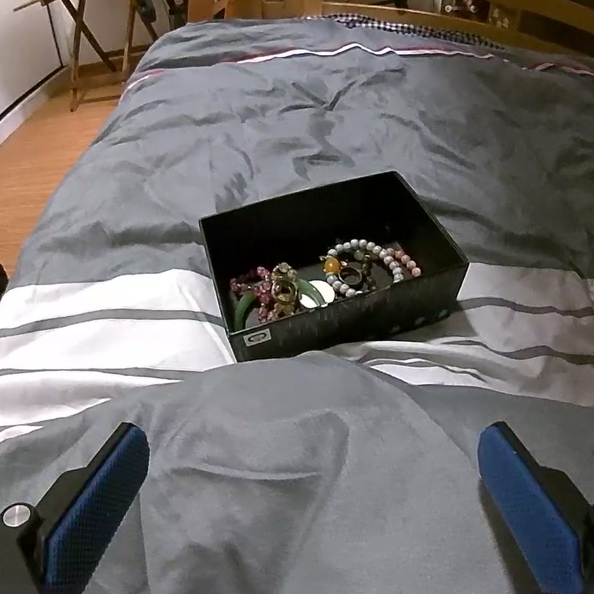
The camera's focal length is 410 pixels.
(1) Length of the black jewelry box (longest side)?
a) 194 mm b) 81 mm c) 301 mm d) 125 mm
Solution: a
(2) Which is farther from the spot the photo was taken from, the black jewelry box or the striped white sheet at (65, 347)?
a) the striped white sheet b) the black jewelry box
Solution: b
